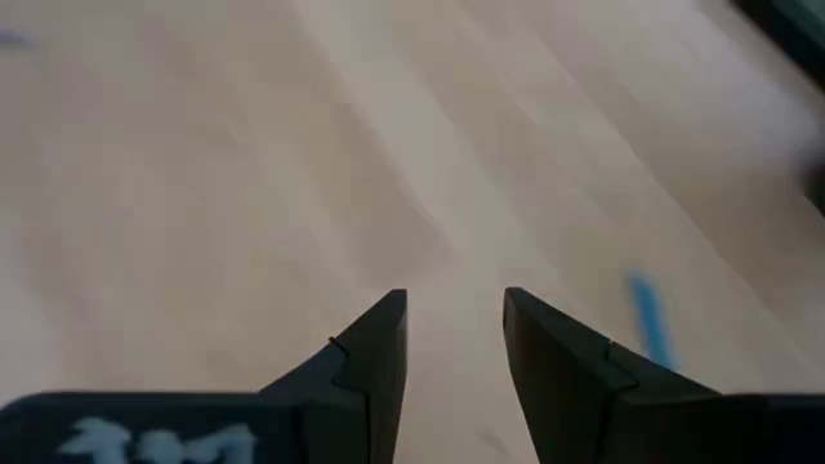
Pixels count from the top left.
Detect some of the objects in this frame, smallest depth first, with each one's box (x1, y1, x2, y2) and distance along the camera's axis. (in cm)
- blue stick: [629, 269, 677, 370]; 23.3 cm
- blue stick: [0, 28, 34, 48]; 26.9 cm

